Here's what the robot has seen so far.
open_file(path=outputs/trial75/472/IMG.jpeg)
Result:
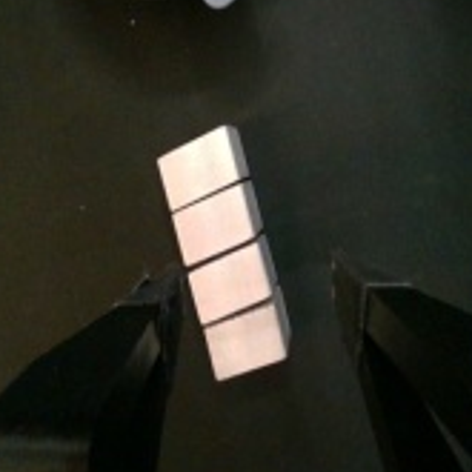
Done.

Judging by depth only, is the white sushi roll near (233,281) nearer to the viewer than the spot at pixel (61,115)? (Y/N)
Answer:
Y
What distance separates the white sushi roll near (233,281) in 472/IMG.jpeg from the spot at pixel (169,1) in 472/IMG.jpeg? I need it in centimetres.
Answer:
13.1 cm
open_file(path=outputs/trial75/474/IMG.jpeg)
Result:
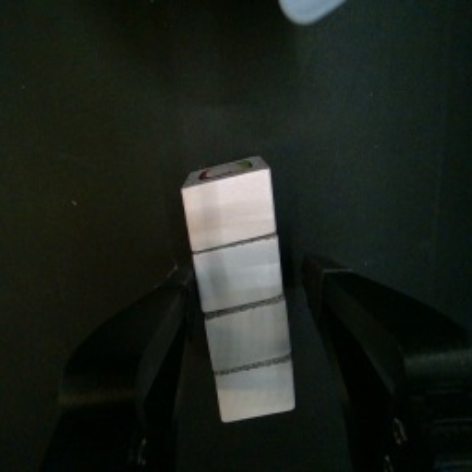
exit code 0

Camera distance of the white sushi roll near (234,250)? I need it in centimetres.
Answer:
13.0 cm
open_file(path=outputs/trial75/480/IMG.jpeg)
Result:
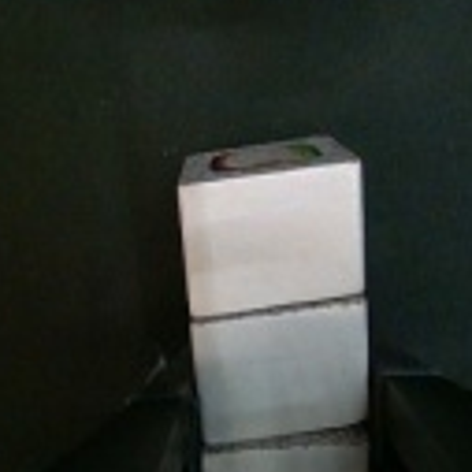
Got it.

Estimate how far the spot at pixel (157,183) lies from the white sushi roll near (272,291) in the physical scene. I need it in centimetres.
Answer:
5.3 cm
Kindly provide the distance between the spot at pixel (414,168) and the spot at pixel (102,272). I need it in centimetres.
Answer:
8.9 cm
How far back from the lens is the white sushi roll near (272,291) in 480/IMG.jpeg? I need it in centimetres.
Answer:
11.9 cm
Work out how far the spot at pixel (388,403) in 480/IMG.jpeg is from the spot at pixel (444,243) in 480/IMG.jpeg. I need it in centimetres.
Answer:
6.7 cm
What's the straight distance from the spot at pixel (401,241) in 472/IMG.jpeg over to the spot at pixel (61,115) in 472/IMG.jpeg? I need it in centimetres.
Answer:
20.7 cm
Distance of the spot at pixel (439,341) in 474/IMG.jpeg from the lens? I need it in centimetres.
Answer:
7.3 cm
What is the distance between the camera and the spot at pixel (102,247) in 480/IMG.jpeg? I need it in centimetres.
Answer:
16.1 cm
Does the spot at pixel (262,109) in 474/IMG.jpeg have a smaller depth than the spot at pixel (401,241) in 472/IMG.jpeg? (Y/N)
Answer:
Y
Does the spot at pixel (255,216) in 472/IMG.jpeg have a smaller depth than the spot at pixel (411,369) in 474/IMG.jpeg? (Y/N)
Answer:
N
